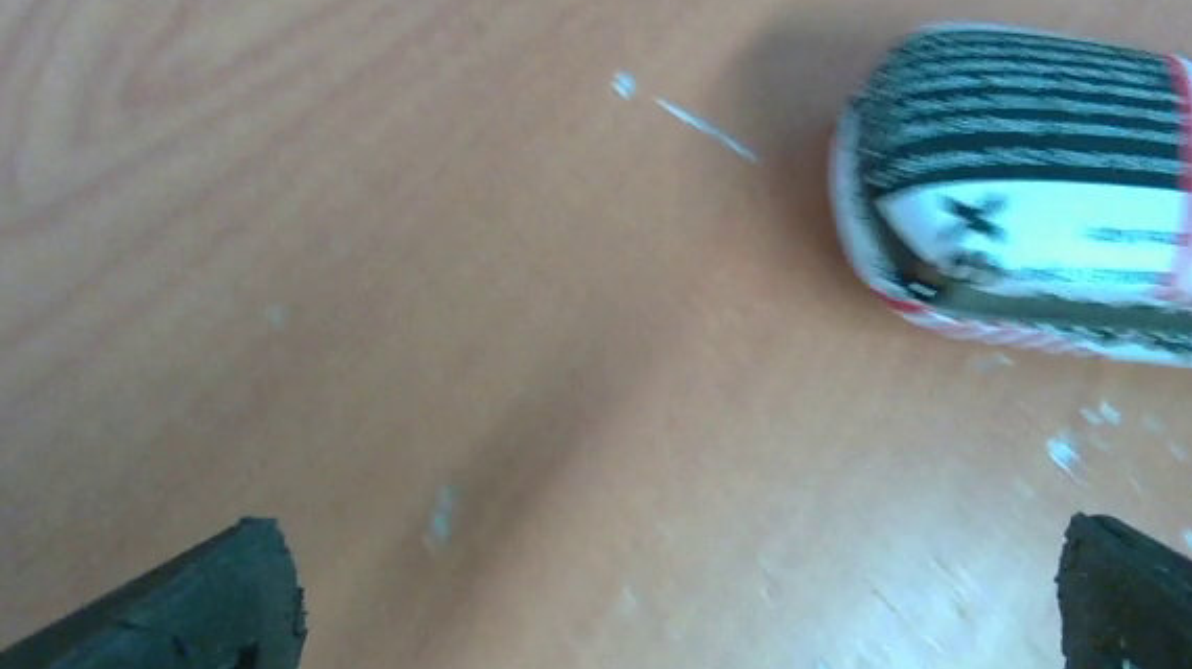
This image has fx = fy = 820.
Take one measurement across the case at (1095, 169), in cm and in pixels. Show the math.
True span: about 6.0 cm
Opposite edges: (1072, 350), (1112, 46)
Apparent span = sqrt((1112 - 1072)^2 + (350 - 46)^2) = 307 px
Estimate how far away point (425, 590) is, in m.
0.133
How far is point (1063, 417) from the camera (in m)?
0.180
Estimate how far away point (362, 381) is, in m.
0.138
